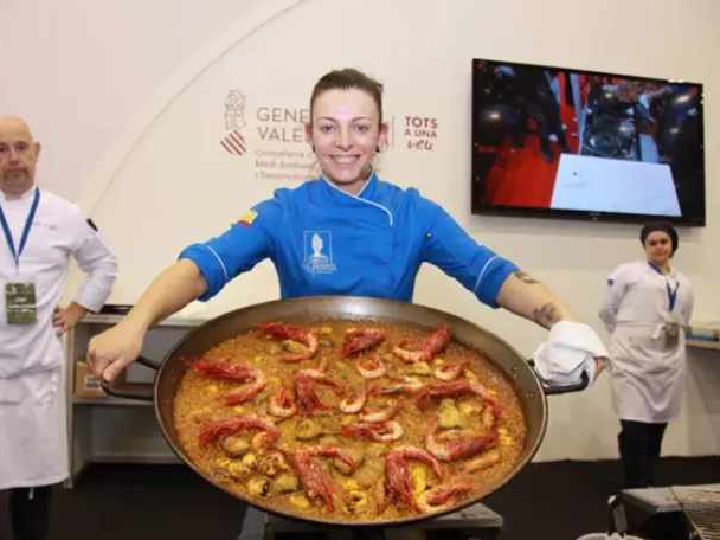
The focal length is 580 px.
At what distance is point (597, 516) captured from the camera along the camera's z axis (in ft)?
10.4

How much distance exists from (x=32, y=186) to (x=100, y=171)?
4.21ft

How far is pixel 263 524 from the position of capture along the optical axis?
3.91ft

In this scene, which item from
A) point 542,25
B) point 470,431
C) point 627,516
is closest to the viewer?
point 470,431

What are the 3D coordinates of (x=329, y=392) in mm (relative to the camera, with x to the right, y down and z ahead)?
(-64, 258, 1226)

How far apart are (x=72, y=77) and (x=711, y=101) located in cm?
467

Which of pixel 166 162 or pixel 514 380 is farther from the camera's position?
pixel 166 162

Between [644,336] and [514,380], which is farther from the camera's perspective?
[644,336]

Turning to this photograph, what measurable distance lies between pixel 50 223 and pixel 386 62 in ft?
8.27

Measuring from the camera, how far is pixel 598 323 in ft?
14.4

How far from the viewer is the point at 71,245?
102 inches

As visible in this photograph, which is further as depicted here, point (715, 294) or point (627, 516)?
point (715, 294)

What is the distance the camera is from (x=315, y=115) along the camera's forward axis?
145cm

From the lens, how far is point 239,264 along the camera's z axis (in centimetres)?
139

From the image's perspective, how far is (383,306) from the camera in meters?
1.42

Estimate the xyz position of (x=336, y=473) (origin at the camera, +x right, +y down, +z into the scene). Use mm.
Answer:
(-41, 357, 1026)

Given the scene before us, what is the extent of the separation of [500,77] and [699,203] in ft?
5.94

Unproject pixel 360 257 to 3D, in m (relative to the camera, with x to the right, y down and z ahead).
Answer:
(0.00, -0.03, 1.49)

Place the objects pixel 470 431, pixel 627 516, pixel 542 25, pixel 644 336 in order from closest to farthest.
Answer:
pixel 470 431, pixel 627 516, pixel 644 336, pixel 542 25

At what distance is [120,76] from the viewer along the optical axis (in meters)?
3.83

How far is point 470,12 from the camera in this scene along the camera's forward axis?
419 centimetres

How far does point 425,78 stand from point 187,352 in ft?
11.0

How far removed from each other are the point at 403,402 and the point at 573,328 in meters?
0.37
